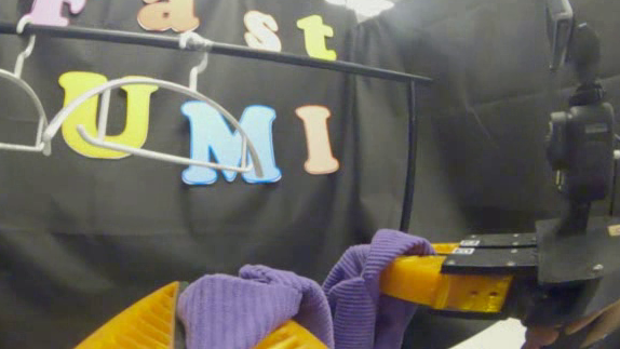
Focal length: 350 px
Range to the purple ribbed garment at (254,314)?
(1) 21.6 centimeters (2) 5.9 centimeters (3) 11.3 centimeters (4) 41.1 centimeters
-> 3
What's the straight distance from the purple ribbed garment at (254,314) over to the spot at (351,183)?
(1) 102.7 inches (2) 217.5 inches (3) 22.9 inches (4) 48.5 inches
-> 4
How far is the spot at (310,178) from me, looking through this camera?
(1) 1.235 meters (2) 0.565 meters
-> 1
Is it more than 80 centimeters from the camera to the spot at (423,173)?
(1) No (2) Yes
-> 2
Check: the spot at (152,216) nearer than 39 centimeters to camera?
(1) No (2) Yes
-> 1
